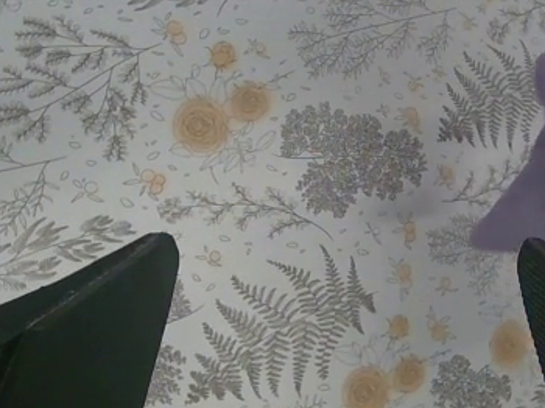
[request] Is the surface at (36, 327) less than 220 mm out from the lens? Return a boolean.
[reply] True
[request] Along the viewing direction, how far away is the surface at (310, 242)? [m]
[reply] Around 0.464 m.
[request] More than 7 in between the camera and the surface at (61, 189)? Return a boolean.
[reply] True
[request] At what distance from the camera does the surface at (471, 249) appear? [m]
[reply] Around 0.515 m.
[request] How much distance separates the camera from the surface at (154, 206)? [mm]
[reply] Around 426 mm.
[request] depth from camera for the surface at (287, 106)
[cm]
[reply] Around 46.4 cm.
